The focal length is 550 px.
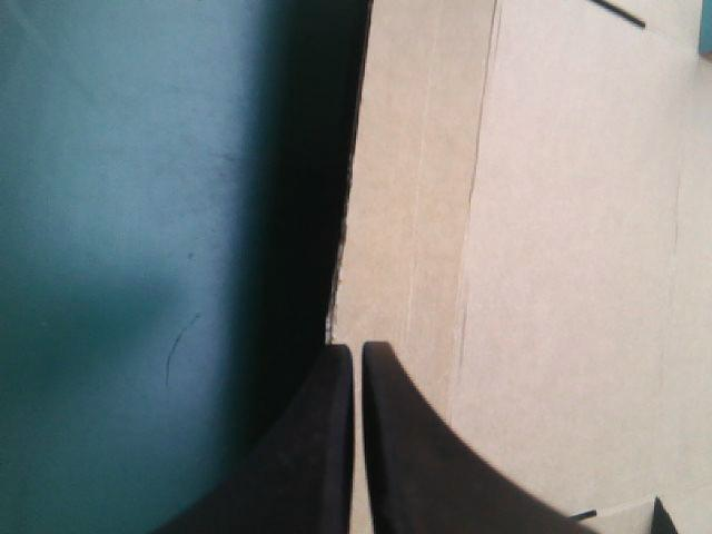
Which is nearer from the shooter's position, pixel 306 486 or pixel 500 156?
pixel 306 486

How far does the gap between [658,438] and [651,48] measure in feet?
0.761

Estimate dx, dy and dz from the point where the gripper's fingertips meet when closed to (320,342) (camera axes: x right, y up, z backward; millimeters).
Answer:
(-13, -8, -90)

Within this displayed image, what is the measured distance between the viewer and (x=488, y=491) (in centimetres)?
6.6

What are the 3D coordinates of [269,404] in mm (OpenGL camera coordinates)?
(-29, -59, -198)

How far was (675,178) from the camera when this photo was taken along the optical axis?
0.338 metres

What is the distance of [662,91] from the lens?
32.6cm

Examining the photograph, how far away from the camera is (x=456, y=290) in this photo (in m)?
0.245

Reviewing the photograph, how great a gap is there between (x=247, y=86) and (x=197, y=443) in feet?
0.406

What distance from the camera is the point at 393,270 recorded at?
0.221 m

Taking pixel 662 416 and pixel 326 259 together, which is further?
pixel 662 416

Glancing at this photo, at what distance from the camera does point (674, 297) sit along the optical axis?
0.342 metres

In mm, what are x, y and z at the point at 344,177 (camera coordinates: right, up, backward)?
(-3, 24, -213)

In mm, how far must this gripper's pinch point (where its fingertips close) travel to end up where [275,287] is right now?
85

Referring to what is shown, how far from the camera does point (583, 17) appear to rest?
28.7cm

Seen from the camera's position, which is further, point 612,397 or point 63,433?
point 612,397

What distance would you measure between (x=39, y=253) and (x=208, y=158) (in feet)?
0.191

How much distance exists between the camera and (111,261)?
0.171 m

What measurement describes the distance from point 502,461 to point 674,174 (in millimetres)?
204

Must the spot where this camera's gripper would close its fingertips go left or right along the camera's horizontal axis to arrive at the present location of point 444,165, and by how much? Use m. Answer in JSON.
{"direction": "right", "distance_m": 0.039}

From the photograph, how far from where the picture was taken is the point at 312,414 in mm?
87

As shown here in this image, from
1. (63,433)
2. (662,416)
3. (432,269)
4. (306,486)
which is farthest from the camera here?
(662,416)

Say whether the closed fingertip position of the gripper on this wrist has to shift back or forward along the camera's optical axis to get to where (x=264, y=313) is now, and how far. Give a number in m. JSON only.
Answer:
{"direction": "forward", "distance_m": 0.077}

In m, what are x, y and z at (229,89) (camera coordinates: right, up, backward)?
(-0.042, 0.052, -0.189)

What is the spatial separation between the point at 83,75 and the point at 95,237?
49 millimetres

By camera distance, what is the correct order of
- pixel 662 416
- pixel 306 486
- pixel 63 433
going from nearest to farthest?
pixel 306 486 < pixel 63 433 < pixel 662 416
